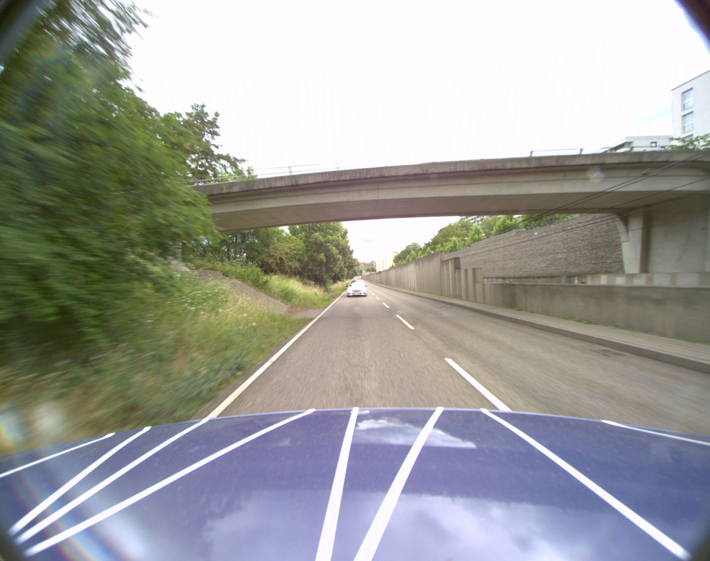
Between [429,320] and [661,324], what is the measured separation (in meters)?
5.77

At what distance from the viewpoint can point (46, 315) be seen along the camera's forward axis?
2.94 metres

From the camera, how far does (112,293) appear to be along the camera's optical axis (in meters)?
3.73

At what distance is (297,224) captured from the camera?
1412 cm

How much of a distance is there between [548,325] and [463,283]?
7.19m

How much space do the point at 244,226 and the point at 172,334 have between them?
8490mm

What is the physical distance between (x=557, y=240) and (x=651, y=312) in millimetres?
17855

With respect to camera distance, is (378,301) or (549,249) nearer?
(378,301)

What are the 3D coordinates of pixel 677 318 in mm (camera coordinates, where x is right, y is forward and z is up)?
(6099, 4741, -676)

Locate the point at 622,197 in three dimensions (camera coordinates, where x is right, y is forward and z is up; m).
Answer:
(12.34, 11.57, 3.96)

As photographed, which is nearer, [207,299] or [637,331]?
[637,331]

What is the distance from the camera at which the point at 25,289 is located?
2922 mm

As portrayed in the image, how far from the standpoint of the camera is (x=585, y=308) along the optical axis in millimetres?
6628

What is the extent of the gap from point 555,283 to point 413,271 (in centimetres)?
1215

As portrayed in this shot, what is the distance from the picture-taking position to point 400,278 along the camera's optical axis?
1410 inches

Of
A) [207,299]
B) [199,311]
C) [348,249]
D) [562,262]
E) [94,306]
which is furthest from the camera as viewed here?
[348,249]

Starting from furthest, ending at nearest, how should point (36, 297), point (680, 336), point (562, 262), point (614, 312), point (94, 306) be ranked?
point (562, 262)
point (614, 312)
point (680, 336)
point (94, 306)
point (36, 297)

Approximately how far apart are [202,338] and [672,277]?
773 inches

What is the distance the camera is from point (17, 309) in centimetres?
259

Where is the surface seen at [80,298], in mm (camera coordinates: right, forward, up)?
(-3767, 3407, -214)

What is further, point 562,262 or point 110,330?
point 562,262

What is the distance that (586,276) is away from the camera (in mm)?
16469

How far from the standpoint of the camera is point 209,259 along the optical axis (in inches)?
791
